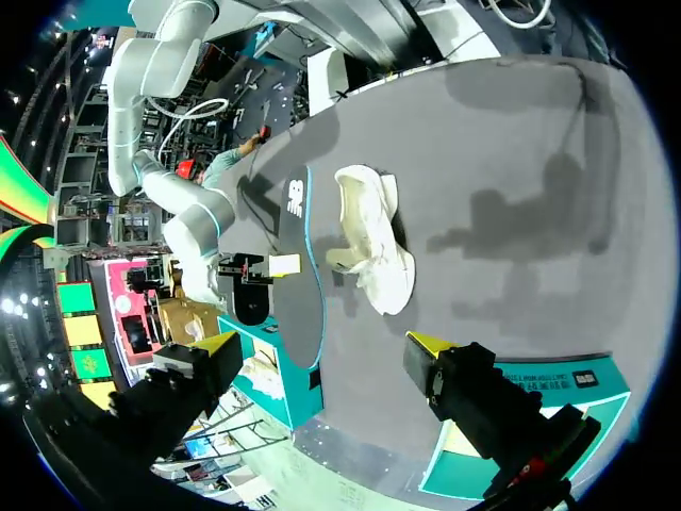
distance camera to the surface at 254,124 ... 207.5cm.
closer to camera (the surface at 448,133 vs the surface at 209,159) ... The surface at 448,133.
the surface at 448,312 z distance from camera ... 37.8cm.
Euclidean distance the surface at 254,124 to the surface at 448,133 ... 236.6cm.
